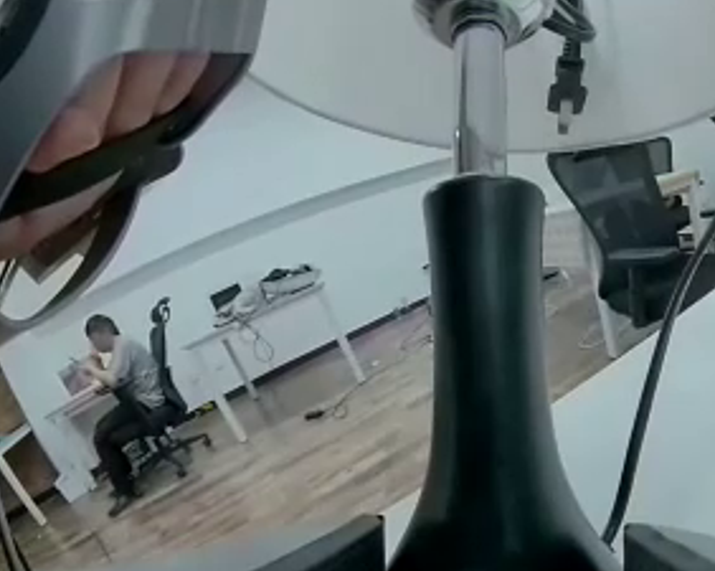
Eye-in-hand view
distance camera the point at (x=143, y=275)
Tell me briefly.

Seen from the camera, the point at (x=143, y=275) lies at a depth of 390.9 cm.

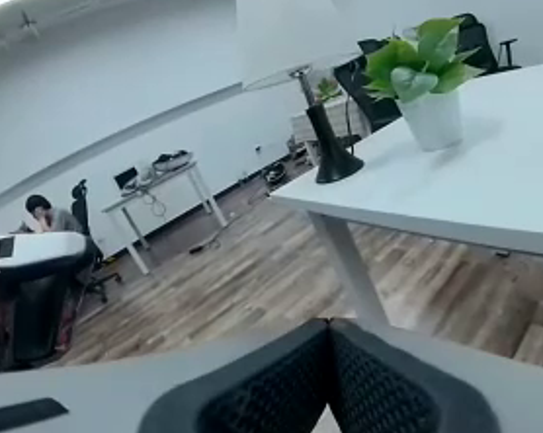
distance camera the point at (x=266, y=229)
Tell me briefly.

Seen from the camera, the point at (x=266, y=229) lies at a depth of 269.3 cm.

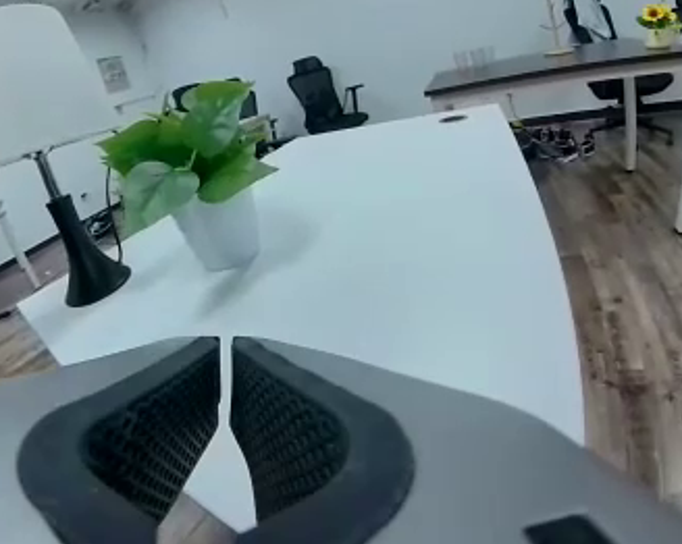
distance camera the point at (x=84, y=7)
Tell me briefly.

Seen from the camera, the point at (x=84, y=7) lies at a depth of 227.3 cm.

